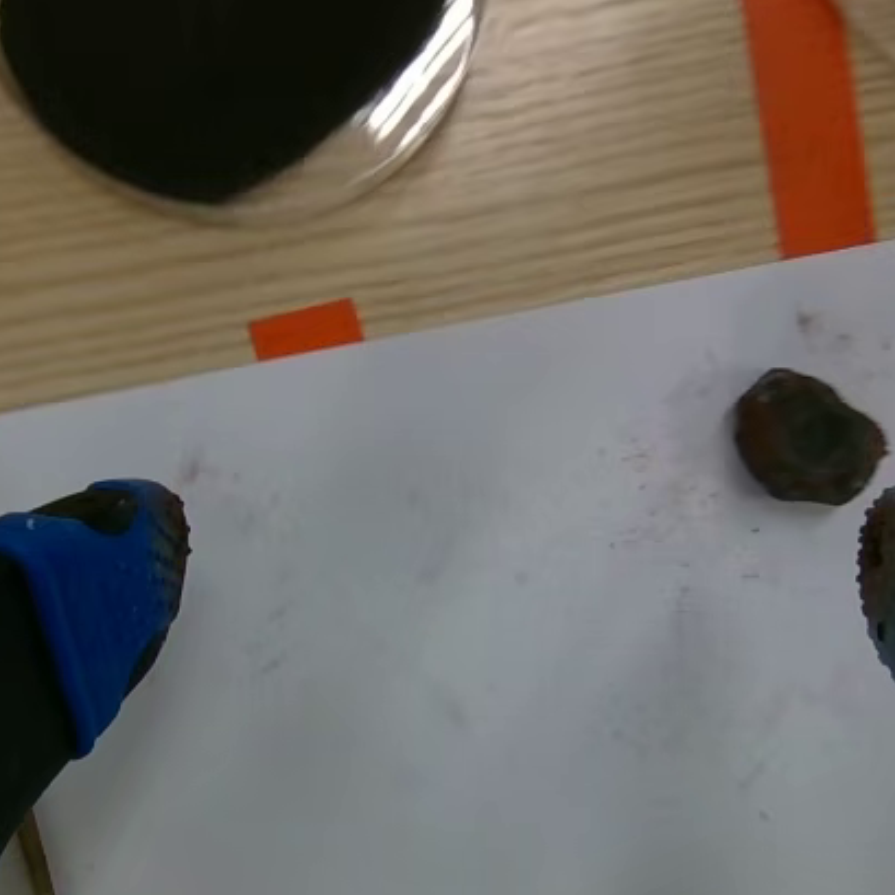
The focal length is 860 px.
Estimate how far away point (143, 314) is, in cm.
15.5
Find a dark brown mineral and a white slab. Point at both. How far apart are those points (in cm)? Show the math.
Dark brown mineral: pixel (806, 443), depth ≈ 15.1 cm
White slab: pixel (519, 736), depth ≈ 16.7 cm
Difference across the image ≈ 7.4 cm
Depth difference = 16.7 - 15.1 = 1.6 cm
Straight-line distance = sqrt(difference across the image^2 + depth difference^2) = sqrt(7.4^2 + 1.6^2) = 7.6 cm
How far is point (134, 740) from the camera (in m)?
0.161
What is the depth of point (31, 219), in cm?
15.2
